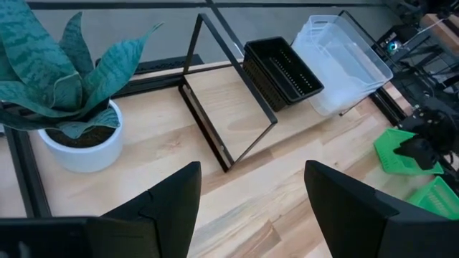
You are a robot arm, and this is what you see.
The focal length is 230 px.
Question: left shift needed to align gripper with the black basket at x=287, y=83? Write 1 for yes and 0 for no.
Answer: 0

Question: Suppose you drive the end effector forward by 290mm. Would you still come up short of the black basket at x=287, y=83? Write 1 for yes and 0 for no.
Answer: 1

